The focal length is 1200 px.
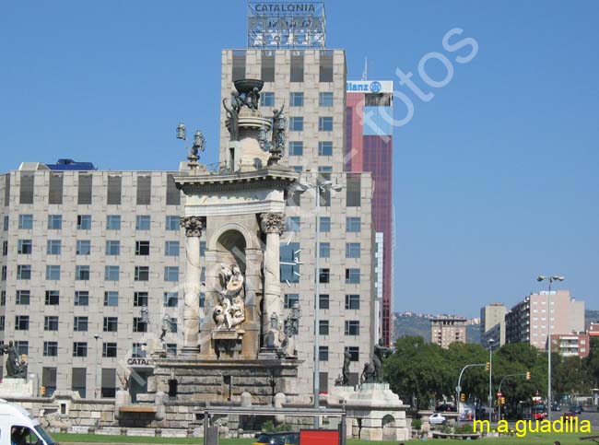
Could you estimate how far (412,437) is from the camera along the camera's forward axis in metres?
60.7

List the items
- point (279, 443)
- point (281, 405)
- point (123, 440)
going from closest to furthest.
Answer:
point (279, 443) → point (123, 440) → point (281, 405)

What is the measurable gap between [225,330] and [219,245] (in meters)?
5.00

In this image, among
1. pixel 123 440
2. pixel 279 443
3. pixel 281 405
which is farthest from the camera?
pixel 281 405

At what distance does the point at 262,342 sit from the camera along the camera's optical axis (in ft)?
214

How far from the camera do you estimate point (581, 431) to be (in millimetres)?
67688

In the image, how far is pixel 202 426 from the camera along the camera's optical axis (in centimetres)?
5856

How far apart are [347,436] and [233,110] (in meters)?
21.4

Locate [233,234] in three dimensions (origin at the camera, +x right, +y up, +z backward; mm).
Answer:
(-3680, -669, -67250)

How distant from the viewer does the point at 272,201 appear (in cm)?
6562

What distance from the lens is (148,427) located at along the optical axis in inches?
2442

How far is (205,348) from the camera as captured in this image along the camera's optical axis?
66.1 meters

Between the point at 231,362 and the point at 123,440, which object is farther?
the point at 231,362

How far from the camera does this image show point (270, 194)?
65.8m

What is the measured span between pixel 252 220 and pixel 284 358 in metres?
7.88

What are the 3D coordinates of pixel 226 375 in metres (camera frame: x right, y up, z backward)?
(-3.93, -8.21, -64.62)

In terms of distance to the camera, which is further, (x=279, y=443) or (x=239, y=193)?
(x=239, y=193)

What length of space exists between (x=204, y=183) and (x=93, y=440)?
20954 mm

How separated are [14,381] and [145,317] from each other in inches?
325

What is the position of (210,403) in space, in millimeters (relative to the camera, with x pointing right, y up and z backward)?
(-4455, -9048, -60312)

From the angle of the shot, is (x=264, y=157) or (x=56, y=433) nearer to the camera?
(x=56, y=433)

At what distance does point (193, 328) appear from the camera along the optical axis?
6669 cm

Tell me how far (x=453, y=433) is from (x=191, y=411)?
1443 cm
